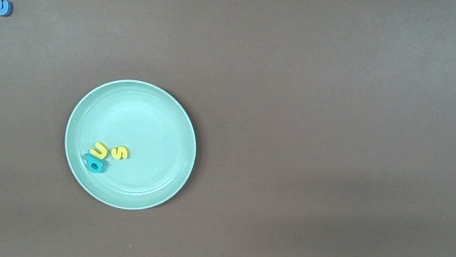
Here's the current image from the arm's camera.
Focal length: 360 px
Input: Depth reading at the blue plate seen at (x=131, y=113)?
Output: About 55.1 cm
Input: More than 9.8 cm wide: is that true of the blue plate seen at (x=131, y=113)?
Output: Yes
